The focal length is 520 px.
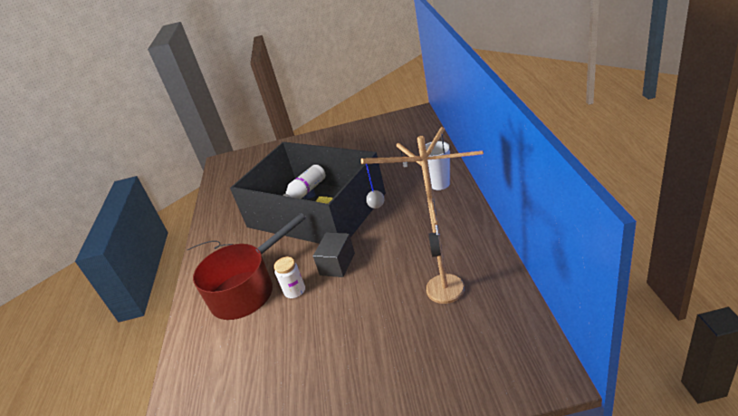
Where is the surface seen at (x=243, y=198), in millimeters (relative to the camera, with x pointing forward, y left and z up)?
(1742, 417, 30)

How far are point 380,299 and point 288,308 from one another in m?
0.264

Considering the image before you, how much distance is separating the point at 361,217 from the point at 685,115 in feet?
3.986

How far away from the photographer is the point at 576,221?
98.4 centimetres

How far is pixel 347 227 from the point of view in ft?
5.413

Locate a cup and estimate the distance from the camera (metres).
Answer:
(439, 167), 1.261 metres

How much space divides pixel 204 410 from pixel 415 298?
590 millimetres

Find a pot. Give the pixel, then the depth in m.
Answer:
[234, 272], 1.628 m

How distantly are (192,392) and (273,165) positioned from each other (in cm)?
85.8

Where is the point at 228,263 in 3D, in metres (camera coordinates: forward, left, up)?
(1.606, 0.428, -0.168)

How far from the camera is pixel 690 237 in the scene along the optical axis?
2.007 m

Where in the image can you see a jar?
(289, 277)

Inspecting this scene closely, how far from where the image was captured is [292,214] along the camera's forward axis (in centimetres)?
165.7

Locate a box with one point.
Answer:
[334, 255]

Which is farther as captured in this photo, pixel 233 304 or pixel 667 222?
pixel 667 222

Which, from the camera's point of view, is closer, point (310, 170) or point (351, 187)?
point (351, 187)

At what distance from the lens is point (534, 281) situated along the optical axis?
1365 mm

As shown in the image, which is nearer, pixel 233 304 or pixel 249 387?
pixel 249 387

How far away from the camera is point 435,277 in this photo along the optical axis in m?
1.438

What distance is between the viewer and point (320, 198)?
5.976 ft

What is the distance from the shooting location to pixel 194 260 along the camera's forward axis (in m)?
1.747
